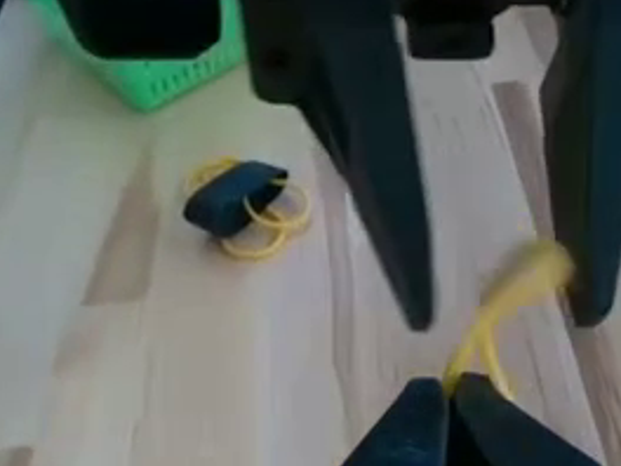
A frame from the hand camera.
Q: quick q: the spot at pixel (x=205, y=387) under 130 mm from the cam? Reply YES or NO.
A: NO.
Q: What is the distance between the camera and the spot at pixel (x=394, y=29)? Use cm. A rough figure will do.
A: Looks like 14 cm.
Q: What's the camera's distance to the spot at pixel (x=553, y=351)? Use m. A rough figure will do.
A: It's roughly 0.31 m from the lens.
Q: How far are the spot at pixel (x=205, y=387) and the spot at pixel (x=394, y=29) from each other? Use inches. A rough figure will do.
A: Somewhere around 8 in.
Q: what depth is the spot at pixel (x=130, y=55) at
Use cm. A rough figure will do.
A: The depth is 19 cm.
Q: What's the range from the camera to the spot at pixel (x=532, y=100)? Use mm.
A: Approximately 419 mm.
